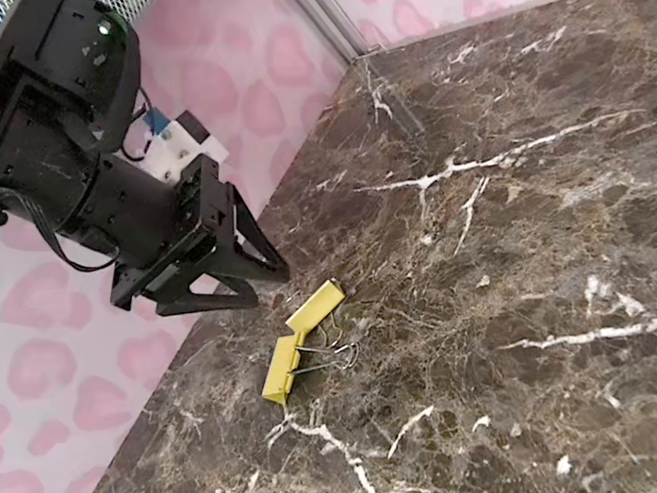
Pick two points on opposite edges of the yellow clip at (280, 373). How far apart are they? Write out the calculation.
Actual size ≈ 5.2 cm
Edges: (273, 401), (292, 334)
Size in the image = √((292 - 273)² + (401 - 334)²) = 70 px
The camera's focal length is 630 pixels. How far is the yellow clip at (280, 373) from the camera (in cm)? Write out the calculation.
Depth = focal length · actual size / size in the image = 630 · 5.2 / 70 = 46.8 cm
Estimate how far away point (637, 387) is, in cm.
33.2
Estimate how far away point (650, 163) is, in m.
0.412
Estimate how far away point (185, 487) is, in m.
0.529
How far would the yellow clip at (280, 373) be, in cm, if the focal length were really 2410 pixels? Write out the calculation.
Depth = focal length · actual size / size in the image = 2410 · 5.2 / 70 = 179.0 cm
